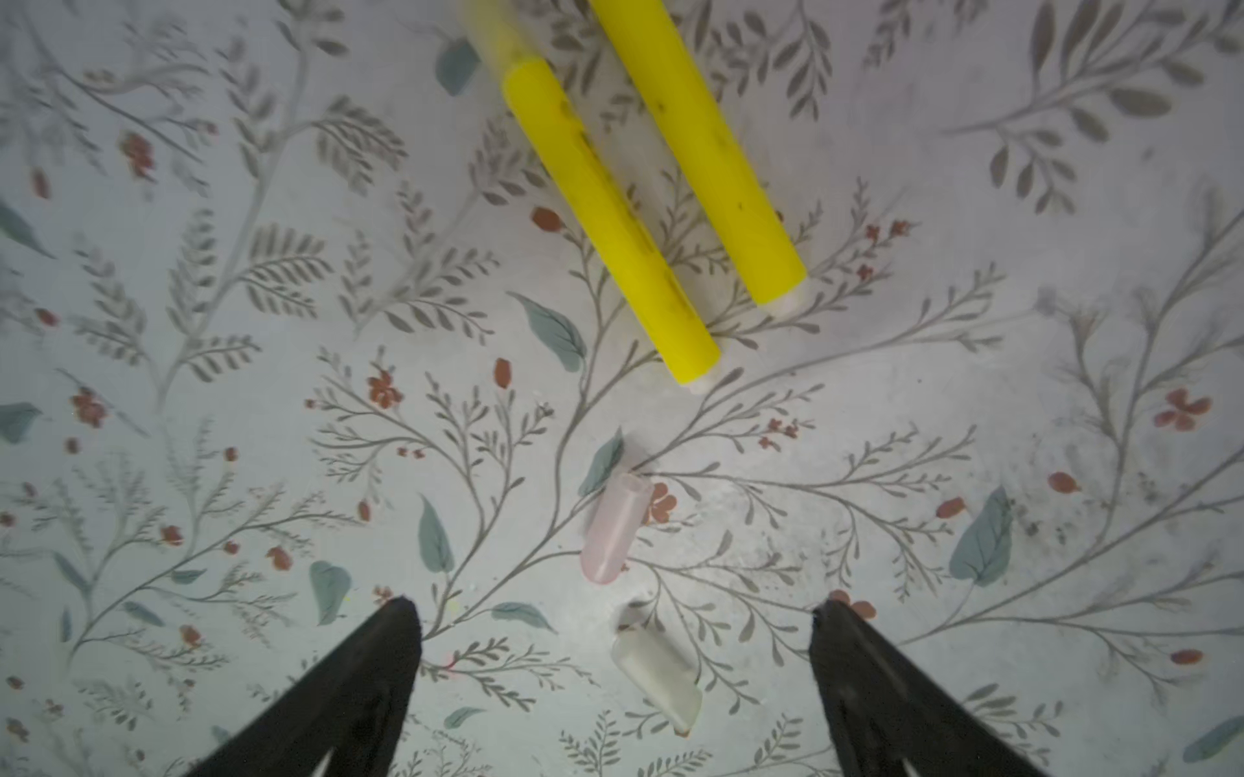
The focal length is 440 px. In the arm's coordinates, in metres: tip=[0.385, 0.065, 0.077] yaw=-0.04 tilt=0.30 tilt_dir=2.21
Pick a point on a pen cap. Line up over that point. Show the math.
Pen cap: pixel (628, 489)
Going straight down, the gripper lands at: (643, 503)
Gap right in the picture ≈ -0.005 m
Gap up in the picture ≈ 0.005 m
Picture right, in the arm's axes = (cos(yaw), sin(yaw)) = (cos(-0.04), sin(-0.04)) = (0.999, -0.040)
Picture up, in the arm's axes = (-sin(yaw), cos(yaw)) = (0.040, 0.999)
Move = gap right · picture right + gap up · picture up = -0.005 · (0.999, -0.040) + 0.005 · (0.040, 0.999) = (-0.005, 0.005) m
Target = tip + move = (0.385, 0.065) + (-0.005, 0.005) = (0.380, 0.070) m
Length of the move = √((-0.005)² + 0.005²) = 0.007 m
Lined up already (within 0.02 m)? 0.007 < 0.02, so yes
